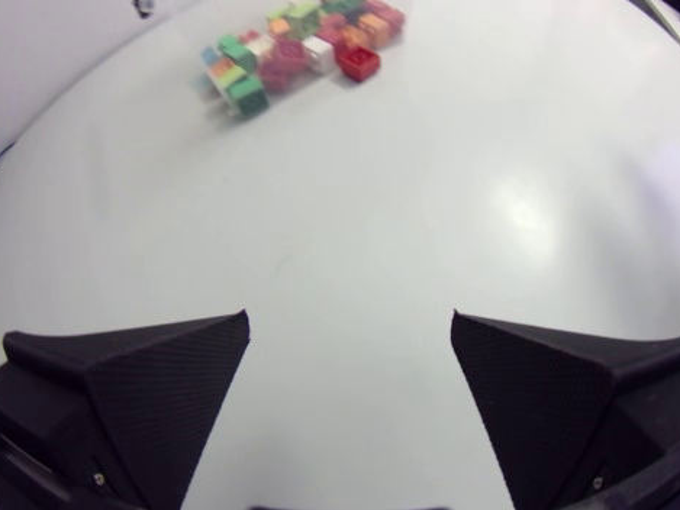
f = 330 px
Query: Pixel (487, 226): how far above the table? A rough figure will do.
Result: Its height is 0.00 meters.
